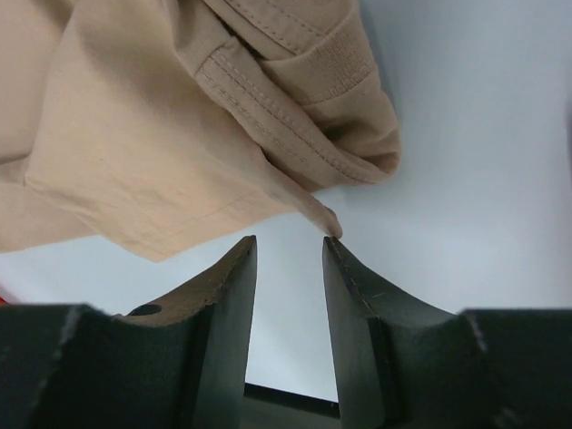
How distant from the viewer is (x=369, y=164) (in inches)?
4.66

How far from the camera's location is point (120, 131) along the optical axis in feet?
0.46

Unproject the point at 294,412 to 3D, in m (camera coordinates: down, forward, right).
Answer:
(0.176, 0.313, 0.008)

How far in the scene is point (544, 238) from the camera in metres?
0.14

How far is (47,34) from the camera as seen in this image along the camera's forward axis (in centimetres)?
14.7

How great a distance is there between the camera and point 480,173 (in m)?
0.13

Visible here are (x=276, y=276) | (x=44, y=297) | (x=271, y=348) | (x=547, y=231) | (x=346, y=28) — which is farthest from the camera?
(x=44, y=297)

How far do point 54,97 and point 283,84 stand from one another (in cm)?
10.2

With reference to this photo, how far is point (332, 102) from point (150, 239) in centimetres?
14.6

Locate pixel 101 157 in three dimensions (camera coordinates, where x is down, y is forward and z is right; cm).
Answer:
(-2.6, 16.0, -8.4)

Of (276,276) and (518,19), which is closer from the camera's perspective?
(518,19)

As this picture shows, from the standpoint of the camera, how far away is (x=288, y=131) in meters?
0.10

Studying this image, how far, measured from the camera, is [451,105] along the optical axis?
0.12 m

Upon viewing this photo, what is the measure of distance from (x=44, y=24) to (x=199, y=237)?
11.3 cm

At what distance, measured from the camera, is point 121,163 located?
0.522 feet

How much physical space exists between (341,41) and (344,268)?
0.06 metres

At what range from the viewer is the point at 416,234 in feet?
0.52

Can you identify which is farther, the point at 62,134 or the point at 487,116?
the point at 62,134

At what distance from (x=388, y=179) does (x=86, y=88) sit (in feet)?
0.37

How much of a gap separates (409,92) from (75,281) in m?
0.34

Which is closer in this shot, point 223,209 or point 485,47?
point 485,47

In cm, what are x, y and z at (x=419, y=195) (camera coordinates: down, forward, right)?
(-0.8, 14.4, 5.4)

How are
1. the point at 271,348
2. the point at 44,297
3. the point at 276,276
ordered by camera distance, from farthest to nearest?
the point at 44,297 > the point at 271,348 > the point at 276,276
